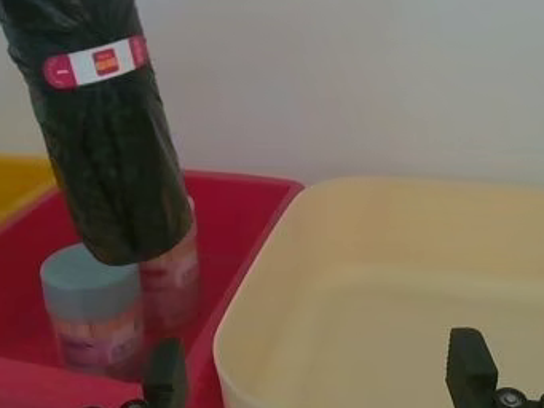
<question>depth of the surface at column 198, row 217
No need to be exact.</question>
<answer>47 centimetres</answer>
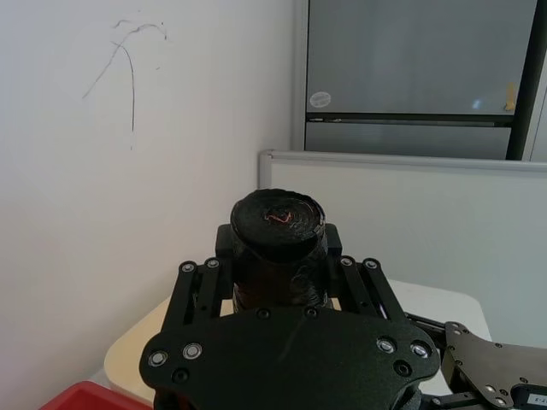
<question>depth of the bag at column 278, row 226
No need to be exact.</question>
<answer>15 centimetres</answer>
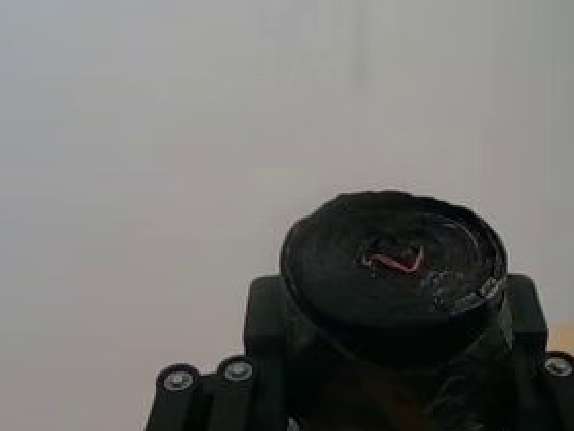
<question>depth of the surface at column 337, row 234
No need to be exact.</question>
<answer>16 centimetres</answer>
